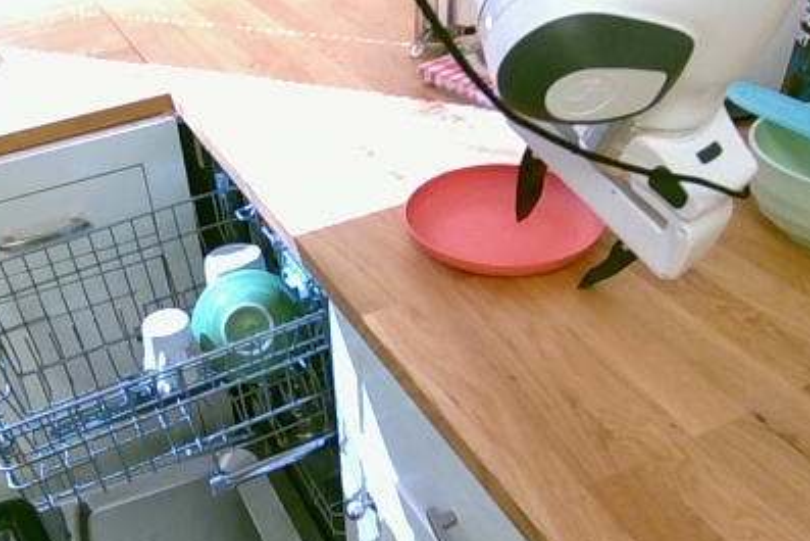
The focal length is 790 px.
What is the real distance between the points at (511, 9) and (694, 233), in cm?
21.6
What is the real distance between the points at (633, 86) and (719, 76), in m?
0.07
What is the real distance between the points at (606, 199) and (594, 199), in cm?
1.3
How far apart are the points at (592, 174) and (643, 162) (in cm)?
7.6
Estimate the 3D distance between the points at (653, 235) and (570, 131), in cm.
10.3
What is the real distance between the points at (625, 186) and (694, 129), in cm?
7.8
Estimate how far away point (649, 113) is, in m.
0.51
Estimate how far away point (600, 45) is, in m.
0.43
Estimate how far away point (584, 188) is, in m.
0.63
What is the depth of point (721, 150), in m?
0.54
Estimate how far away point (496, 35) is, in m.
0.47
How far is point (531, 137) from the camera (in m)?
0.66
